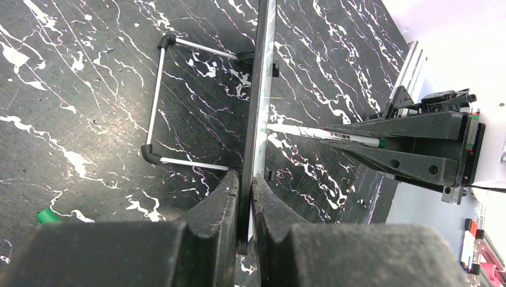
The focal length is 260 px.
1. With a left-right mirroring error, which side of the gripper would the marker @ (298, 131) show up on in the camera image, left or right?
left
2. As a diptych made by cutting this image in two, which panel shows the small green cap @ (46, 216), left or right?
left
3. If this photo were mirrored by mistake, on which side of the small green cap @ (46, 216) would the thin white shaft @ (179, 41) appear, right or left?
left
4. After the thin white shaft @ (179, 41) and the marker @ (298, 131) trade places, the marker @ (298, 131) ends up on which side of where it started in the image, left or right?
left
